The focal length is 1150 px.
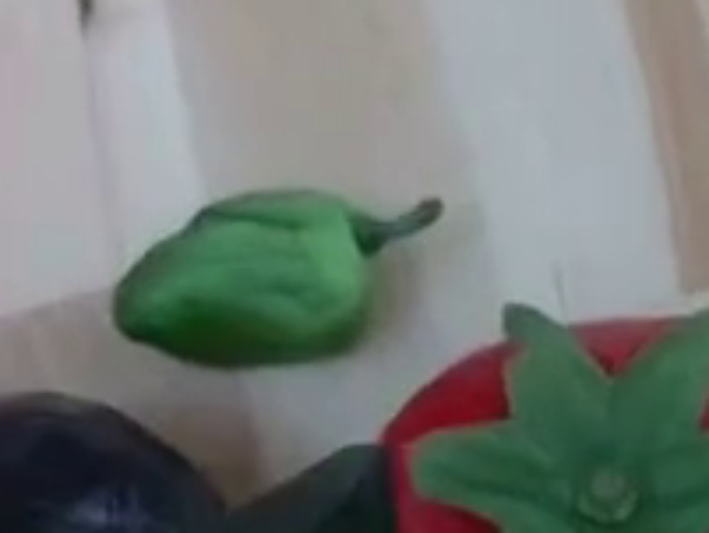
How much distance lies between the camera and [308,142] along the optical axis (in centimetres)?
19.7

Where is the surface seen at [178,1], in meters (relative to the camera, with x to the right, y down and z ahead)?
(-0.028, -0.045, 0.207)

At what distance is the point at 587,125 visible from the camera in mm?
186

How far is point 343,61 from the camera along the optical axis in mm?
198

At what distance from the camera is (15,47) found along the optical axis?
0.212 m

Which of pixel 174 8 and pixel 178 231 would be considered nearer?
pixel 178 231

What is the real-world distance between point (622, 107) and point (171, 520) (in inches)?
3.74

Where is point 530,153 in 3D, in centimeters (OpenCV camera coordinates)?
(2.9, -1.9, 18.8)

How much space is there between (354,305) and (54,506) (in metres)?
0.051

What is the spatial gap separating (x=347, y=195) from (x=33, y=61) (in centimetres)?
6.0

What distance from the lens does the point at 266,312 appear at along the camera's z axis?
0.176 meters

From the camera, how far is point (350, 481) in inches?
3.89

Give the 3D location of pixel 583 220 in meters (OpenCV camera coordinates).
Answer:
(0.037, -0.008, 0.184)

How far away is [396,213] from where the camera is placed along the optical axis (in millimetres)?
191

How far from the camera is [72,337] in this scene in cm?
20.1

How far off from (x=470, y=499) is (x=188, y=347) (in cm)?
7.1

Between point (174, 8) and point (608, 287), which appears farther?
point (174, 8)

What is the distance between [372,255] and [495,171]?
2.6 centimetres

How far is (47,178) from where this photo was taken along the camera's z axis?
0.678 ft

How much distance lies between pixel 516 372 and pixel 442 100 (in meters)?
0.074
